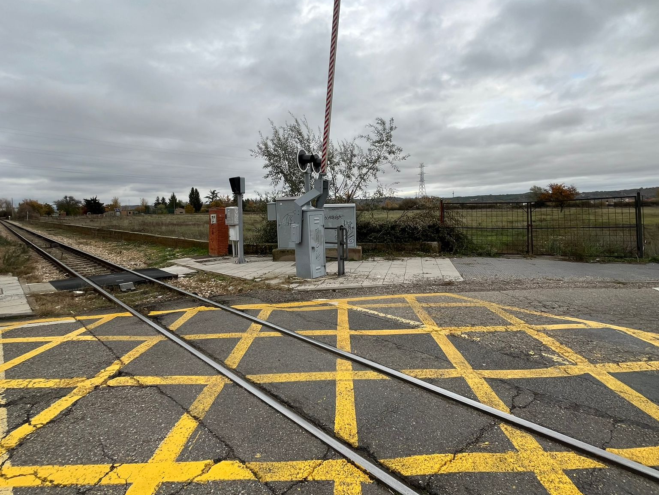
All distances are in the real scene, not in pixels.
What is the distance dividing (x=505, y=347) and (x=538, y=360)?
390 millimetres

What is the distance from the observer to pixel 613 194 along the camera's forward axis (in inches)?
394

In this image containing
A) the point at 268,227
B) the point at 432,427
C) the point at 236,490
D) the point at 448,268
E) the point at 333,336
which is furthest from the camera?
the point at 268,227

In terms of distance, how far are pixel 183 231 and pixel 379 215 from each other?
1350 cm

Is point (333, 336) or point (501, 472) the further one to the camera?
point (333, 336)

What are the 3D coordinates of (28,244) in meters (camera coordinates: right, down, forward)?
(-17.27, -0.28, 22.32)

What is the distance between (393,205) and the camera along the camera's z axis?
13.2 meters

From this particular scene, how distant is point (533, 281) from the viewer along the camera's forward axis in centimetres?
753

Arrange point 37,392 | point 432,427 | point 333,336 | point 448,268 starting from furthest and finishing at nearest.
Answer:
point 448,268 > point 333,336 > point 37,392 > point 432,427

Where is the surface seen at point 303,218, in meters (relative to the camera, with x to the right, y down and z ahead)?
(-0.55, -0.67, 8.29)

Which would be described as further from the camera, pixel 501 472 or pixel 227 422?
pixel 227 422

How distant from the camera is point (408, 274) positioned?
28.6 feet

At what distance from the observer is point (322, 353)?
4118 mm

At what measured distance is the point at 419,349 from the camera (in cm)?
413

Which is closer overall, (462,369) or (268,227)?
(462,369)

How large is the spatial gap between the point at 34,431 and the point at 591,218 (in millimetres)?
12928

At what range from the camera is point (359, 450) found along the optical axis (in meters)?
2.46

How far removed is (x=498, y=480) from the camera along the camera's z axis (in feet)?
7.11

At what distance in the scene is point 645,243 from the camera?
10412 millimetres

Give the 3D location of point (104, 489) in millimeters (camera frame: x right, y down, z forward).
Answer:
(-1229, 1315, 2235)

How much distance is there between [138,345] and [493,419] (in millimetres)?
3862

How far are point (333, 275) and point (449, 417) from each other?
6.21m

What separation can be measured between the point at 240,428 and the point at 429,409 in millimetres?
1383
